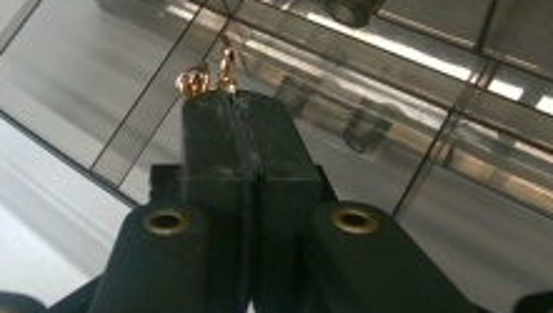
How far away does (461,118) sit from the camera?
7.27 inches

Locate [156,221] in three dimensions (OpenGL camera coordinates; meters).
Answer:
(-0.016, -0.009, -0.071)

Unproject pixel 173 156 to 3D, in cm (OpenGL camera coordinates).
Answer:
(-3.8, 0.0, -19.7)

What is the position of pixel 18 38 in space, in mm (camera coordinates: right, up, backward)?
(-118, 54, -231)

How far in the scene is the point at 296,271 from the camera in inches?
3.19

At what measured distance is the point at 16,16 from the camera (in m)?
0.175

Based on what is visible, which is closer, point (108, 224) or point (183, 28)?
point (108, 224)

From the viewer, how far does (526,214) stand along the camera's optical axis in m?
0.173

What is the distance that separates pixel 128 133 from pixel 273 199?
0.140 metres

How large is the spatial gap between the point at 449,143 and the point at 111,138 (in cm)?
11.9

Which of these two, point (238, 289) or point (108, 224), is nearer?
point (238, 289)

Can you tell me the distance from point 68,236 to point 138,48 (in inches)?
3.19

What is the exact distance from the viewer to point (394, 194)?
0.179 meters

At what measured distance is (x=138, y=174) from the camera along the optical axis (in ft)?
0.645

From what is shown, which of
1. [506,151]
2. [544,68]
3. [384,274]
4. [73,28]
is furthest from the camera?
[73,28]

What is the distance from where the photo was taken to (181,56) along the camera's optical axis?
213 mm

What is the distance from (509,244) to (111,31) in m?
0.166

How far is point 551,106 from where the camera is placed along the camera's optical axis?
0.596ft

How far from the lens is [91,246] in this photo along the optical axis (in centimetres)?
18.8

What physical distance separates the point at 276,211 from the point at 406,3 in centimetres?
5.8

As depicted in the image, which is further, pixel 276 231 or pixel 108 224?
pixel 108 224

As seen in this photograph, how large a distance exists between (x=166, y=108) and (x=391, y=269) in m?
0.153

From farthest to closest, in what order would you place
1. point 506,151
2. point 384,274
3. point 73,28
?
point 73,28 → point 506,151 → point 384,274
